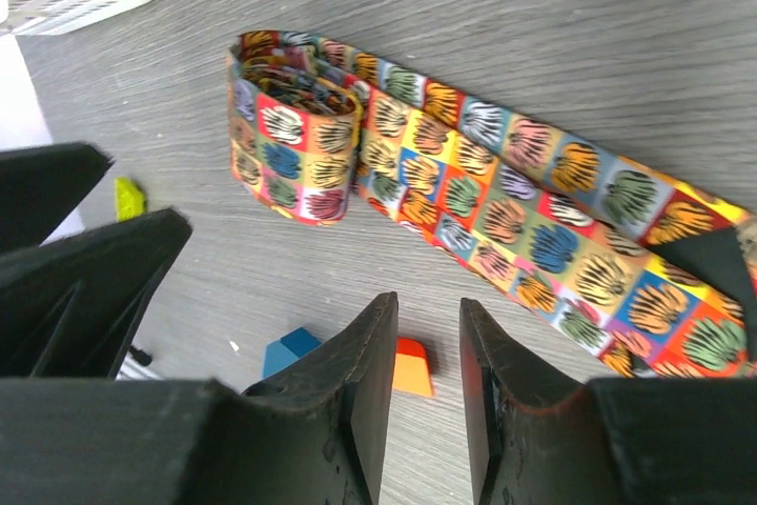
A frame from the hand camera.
[request] Robot, how far are your fingertips from the loose roll at [291, 126]?
[1] 9.8 centimeters
[2] 18.8 centimeters
[reply] 1
